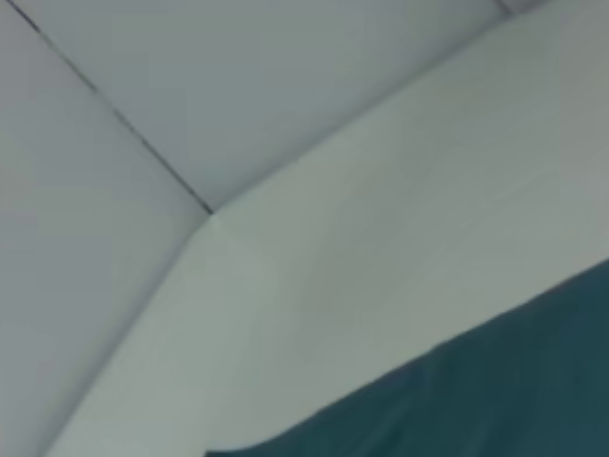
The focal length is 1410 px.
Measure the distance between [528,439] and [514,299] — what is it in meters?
0.139

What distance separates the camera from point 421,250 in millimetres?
891

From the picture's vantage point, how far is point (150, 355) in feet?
3.856

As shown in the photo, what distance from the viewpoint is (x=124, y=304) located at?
1.299 m

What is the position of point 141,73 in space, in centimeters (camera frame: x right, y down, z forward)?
(-15.3, -14.5, 131.8)

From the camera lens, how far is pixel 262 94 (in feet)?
4.236

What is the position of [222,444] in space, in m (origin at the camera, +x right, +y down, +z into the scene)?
(-0.051, 0.135, 0.876)

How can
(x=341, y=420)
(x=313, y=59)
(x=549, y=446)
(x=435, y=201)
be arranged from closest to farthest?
1. (x=549, y=446)
2. (x=341, y=420)
3. (x=435, y=201)
4. (x=313, y=59)

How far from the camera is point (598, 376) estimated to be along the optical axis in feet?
1.990

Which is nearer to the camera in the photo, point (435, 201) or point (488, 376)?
point (488, 376)

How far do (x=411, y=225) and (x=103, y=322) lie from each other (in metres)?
0.424

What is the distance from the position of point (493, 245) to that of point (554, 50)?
26.0 centimetres

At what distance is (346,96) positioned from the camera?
1266mm

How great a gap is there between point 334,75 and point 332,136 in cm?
7.1

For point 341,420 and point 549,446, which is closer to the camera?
point 549,446

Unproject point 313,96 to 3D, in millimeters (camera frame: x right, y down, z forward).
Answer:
(8, -118, 1276)

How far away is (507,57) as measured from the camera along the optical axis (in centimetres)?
109.5

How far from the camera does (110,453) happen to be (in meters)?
1.044

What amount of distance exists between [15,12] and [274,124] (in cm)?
26.9

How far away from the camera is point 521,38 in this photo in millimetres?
1104

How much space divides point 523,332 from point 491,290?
7.6cm

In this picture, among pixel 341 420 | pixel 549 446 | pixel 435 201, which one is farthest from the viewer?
pixel 435 201
